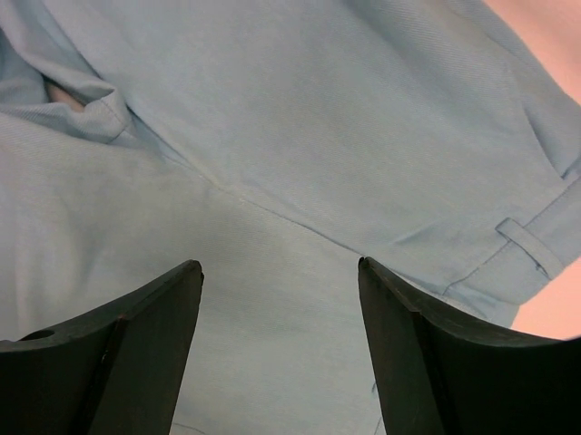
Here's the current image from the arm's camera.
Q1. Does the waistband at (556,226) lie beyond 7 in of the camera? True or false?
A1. True

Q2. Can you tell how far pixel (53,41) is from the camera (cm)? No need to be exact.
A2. 25

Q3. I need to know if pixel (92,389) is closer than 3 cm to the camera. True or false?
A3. False

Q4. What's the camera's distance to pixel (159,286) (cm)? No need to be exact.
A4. 11

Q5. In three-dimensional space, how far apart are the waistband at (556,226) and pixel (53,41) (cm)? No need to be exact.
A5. 40

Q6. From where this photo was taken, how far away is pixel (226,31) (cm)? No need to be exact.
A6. 25

